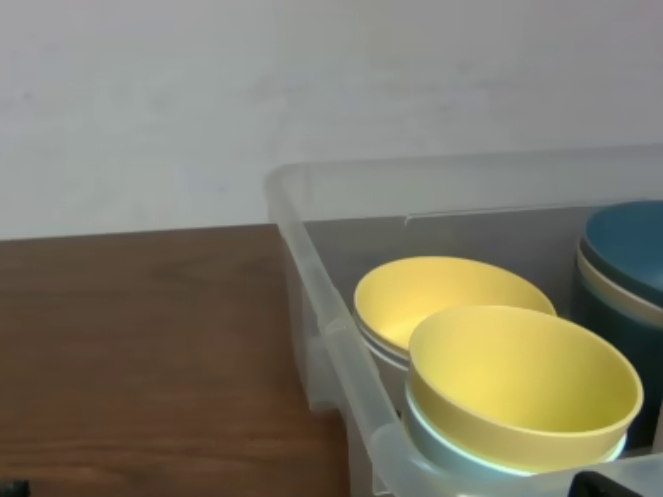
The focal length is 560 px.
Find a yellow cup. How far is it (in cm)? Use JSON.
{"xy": [523, 391], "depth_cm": 22.0}
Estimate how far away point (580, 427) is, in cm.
20.1
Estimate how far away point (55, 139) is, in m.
0.554
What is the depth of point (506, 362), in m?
0.222
